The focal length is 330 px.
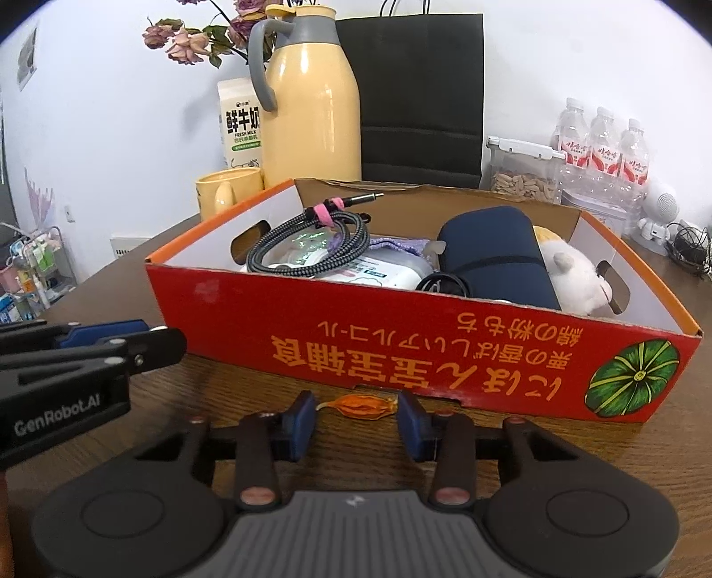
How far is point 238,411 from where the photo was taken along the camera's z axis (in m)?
0.170

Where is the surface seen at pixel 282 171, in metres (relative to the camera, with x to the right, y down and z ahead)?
(-0.095, -0.192, 0.387)

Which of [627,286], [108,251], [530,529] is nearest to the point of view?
[530,529]

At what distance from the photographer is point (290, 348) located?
0.565 feet

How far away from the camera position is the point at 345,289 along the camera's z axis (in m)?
0.140

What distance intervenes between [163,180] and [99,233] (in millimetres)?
549

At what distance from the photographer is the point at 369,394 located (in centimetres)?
17.3

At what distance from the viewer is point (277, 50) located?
12.19 inches

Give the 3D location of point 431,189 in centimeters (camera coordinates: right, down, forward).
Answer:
(7.7, -13.5, 31.4)

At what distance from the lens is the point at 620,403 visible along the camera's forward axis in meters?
0.137

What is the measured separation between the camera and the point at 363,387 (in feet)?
0.586

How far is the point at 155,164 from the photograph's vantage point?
2.445ft

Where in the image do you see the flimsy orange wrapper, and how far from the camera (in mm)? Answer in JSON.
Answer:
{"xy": [362, 406], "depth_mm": 164}

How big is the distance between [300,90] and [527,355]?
37.6 cm

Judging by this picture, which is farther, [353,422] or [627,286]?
[627,286]

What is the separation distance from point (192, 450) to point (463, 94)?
0.507m

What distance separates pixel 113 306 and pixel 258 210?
0.180 m

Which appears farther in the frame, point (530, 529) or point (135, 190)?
point (135, 190)
